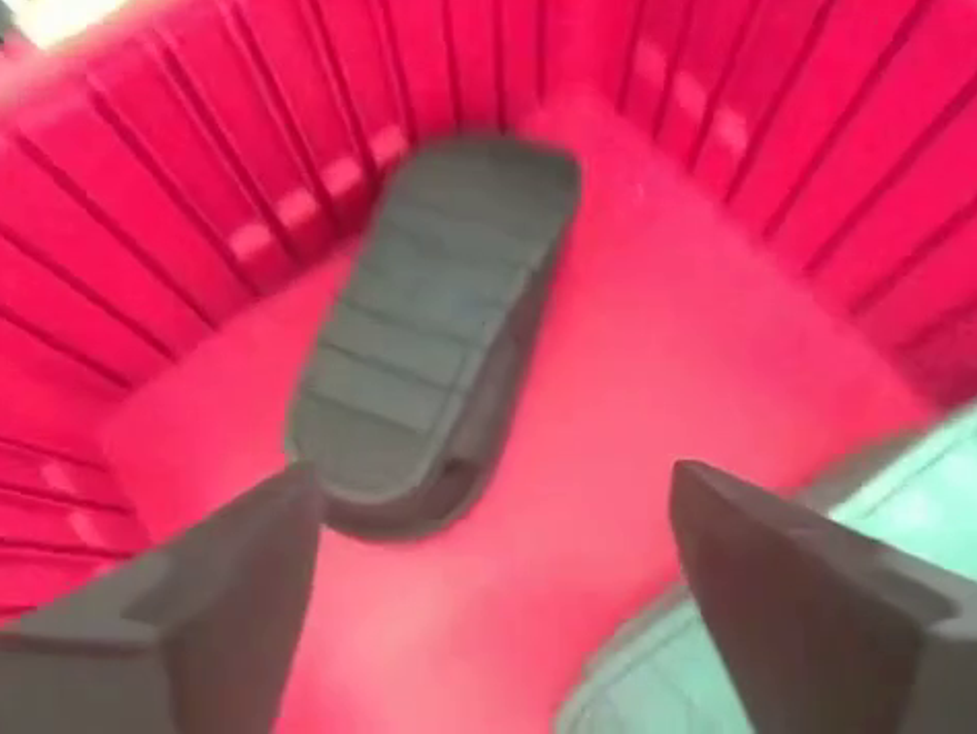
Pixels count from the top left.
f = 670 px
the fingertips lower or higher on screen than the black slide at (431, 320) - lower
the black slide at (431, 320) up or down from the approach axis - down
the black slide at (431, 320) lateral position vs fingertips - left 1.8cm
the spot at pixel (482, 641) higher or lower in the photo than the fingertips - lower
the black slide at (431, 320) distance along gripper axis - 20.0cm
